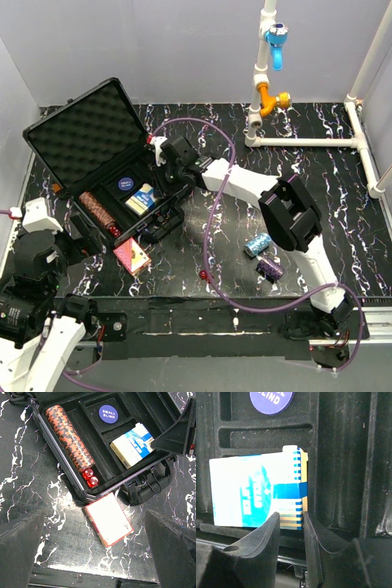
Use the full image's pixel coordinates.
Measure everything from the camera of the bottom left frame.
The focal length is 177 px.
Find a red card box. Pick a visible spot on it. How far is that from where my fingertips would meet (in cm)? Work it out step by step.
Where the fingertips would meet: at (93, 512), depth ≈ 14.9 cm
Red card box: at (109, 519), depth ≈ 34.9 cm
Forward = object depth − fingertip depth = 34.9 − 14.9 = 20.0 cm
Right of the fingertips ≈ 2.8 cm
Down from the fingertips ≈ 3.7 cm
Straight-line distance = √(forward² + right² + down²) = √(20.0² + 2.8² + 3.7²) = 20.5 cm
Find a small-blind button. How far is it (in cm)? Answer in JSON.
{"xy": [108, 413], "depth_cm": 40.7}
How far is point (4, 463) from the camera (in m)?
0.33
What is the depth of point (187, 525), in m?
0.42
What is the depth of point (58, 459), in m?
0.33
